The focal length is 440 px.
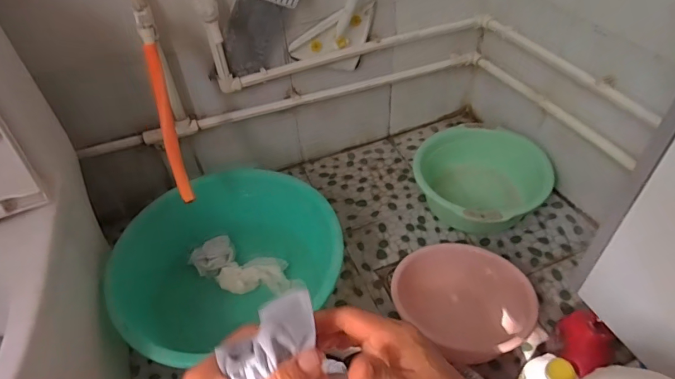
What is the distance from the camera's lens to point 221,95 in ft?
3.32

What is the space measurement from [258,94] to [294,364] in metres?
0.85

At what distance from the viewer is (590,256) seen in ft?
1.65

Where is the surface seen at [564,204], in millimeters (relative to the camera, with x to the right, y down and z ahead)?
(547, 37, 1067)

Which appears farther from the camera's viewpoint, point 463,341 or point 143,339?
point 463,341

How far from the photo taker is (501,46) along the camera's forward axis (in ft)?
3.52

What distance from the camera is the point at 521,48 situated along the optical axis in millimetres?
1034

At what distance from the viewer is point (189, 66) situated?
3.064 ft

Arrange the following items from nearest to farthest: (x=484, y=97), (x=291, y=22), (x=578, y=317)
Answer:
(x=578, y=317) < (x=291, y=22) < (x=484, y=97)

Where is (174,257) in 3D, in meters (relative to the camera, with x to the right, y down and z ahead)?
(-0.367, 0.153, 0.970)

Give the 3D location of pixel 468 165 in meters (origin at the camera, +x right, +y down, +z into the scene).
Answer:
(0.313, -0.057, 1.053)

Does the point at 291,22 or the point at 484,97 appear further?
the point at 484,97

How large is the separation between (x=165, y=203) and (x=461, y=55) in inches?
32.68

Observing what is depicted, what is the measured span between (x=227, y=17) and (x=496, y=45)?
0.65 meters

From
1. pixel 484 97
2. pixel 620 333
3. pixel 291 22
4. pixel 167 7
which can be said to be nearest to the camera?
pixel 620 333

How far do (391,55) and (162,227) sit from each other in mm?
685

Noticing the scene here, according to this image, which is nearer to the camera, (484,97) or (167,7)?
(167,7)

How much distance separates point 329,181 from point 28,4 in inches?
29.96

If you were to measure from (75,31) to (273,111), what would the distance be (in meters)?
0.46

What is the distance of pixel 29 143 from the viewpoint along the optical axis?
2.204 feet

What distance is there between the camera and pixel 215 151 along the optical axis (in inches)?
43.68

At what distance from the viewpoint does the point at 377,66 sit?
3.621 ft

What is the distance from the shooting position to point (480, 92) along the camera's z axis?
1223mm
